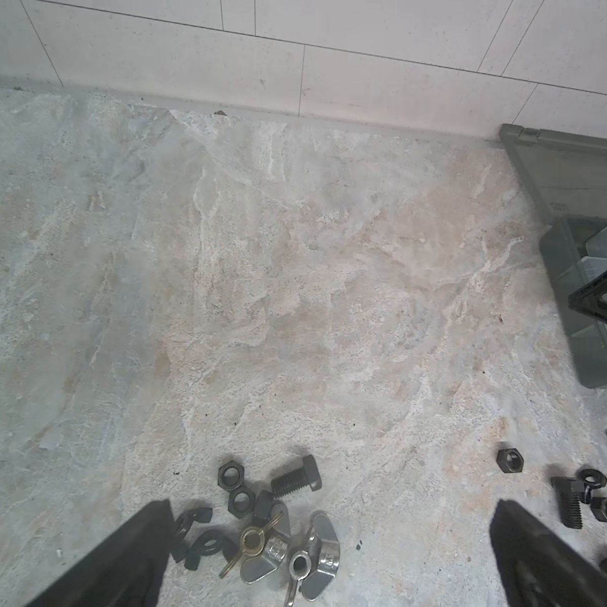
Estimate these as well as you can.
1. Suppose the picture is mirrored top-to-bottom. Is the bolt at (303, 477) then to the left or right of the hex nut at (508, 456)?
left
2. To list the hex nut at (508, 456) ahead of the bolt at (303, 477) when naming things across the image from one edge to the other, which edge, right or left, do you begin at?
right
